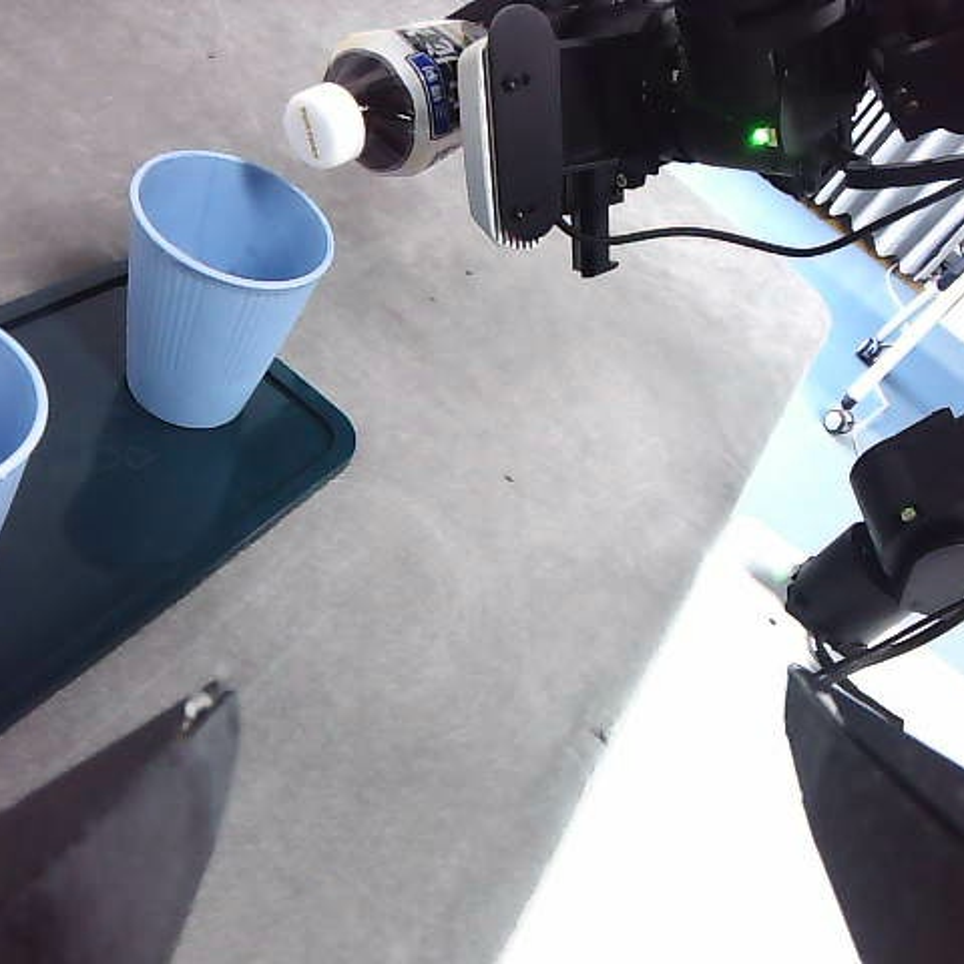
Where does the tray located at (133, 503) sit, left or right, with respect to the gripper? The answer is left.
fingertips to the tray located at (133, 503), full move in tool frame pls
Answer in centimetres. It's 16.9 cm left, 7.9 cm down and 27.2 cm forward.
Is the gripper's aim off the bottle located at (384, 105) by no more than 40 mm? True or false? false
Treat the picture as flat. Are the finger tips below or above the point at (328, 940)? In the picture, the finger tips are above the point at (328, 940).
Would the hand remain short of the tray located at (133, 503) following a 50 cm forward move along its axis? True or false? false
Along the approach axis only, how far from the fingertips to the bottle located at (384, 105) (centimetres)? 28.7 cm in the pointing direction.
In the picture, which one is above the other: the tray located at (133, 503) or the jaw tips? In the picture, the tray located at (133, 503) is above the jaw tips.
